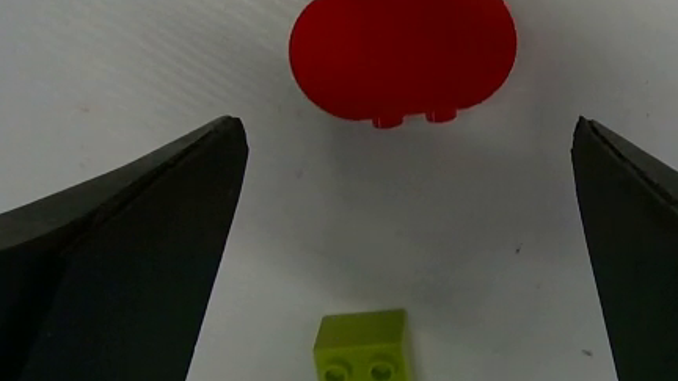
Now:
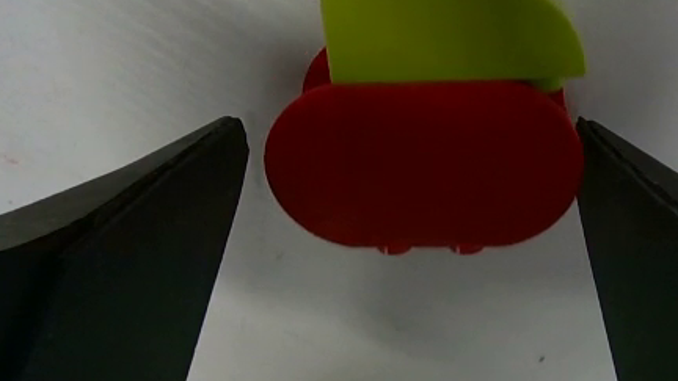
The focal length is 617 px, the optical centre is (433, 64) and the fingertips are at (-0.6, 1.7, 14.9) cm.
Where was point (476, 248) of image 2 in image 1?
[451, 115]
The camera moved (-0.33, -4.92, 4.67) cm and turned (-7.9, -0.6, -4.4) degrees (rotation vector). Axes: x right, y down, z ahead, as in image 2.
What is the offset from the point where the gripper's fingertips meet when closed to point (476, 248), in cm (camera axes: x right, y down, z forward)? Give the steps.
Same point in image 1: (451, 115)
Lens distortion: small
Corrected for the turn = (451, 115) rotated by (7.9, 0.6, 4.4) degrees = (457, 31)
Disparity in y = 31 - 248 = -217 px
Pixels from centre = 31 - 64 = -33 px
Depth = (focal length × move down - pixels from centre × move ahead) / disparity = (617 × (-4.92) - (-33) × 4.67) / (-217) = (-3035.64 - (-154.11)) / (-217) = -2881.53 / (-217) = 13.3 cm
Right of the camera = (x - centre x) × depth / focal length = (476 - 433) × 13.3 / 617 = 0.9 cm
Down from the camera = (y - centre y) × depth / focal length = (248 - 64) × 13.3 / 617 = 4.0 cm
From the fingertips = (right, down, depth) - fingertips = (0.9, 4.0, 13.3) - (-0.6, 1.7, 14.9) = (1.5, 2.3, -1.6) cm
Is that point where the fingertips would close? maybe
